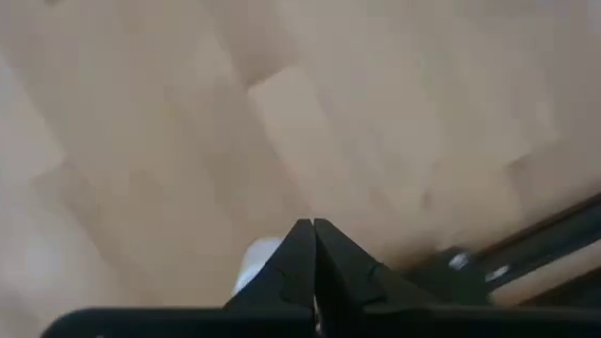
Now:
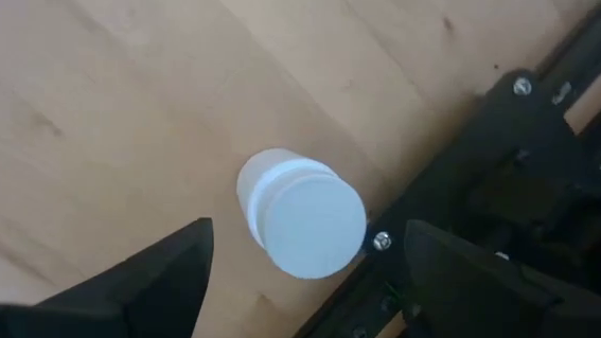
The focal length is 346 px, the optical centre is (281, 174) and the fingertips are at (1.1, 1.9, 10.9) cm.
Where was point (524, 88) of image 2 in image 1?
[457, 264]
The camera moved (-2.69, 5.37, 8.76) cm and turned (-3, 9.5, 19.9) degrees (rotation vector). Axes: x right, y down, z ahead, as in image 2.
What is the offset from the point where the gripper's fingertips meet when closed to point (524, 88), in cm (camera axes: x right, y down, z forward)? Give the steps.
Match in image 1: (457, 264)
Lens distortion: small
Without the rotation = (457, 264) rotated by (3, -9.5, -19.9) degrees = (405, 189)
Shift in x = 405 - 524 = -119 px
Pixels from centre = 405 - 281 = 124 px
Depth = (focal length * move right - pixels from centre * move ahead) / shift = (346 * (-2.69) - 124 * 8.76) / (-119) = (-930.74 - 1086.24) / (-119) = -2016.98 / (-119) = 16.9 cm
Right of the camera: about 12.0 cm
Down from the camera: about -4.3 cm
From the fingertips = (right, down, depth) - fingertips = (12.0, -4.3, 16.9) - (1.1, 1.9, 10.9) = (10.9, -6.2, 6.0) cm
Between the fingers? no
